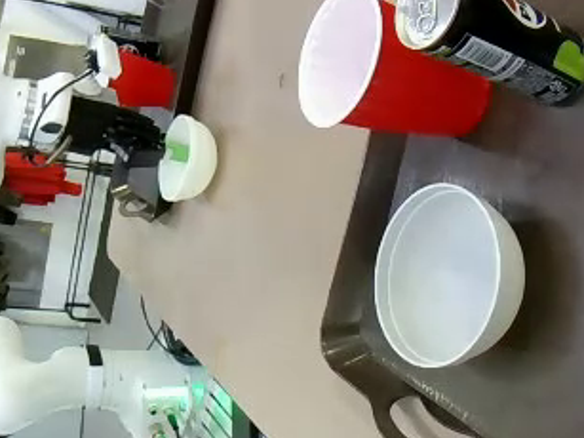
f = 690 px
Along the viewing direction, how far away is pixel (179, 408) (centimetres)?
115.0 centimetres
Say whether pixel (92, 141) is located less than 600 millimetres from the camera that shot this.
No
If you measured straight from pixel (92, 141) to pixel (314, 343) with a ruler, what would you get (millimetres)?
395 millimetres
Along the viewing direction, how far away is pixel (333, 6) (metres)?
0.455 metres
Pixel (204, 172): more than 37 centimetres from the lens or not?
Yes
